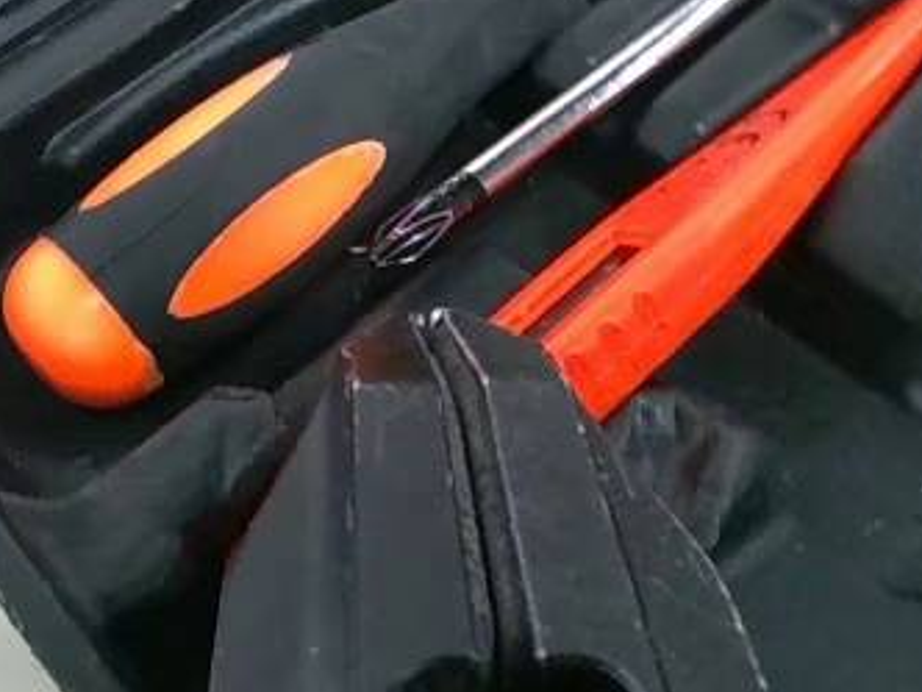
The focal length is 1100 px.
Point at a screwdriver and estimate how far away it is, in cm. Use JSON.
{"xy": [276, 173], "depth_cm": 12.2}
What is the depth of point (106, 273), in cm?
11.6
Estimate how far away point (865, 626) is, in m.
0.108
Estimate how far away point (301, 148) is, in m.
0.124
